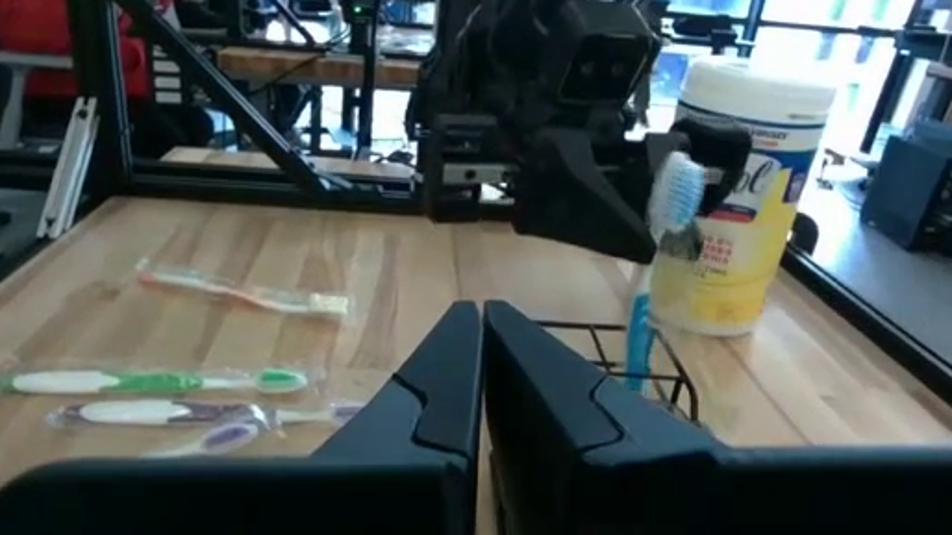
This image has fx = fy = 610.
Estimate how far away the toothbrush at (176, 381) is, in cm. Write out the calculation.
True size ≈ 18.6 cm
Opposite edges: (2, 381), (306, 381)
Apparent size = 306 - 2 = 304 px
Distance = focal length · true size / apparent size = 610 · 18.6 / 304 = 37.3 cm
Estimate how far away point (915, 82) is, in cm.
351.1
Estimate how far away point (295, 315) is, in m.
0.47
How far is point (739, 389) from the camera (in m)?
0.43
